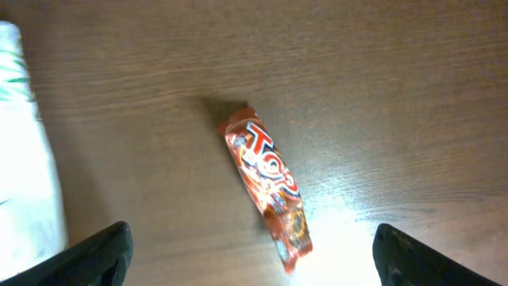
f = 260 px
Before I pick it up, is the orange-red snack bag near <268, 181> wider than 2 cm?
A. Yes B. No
A
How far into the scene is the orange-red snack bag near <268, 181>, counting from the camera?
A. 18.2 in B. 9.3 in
B
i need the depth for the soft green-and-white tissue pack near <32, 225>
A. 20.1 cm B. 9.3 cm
A
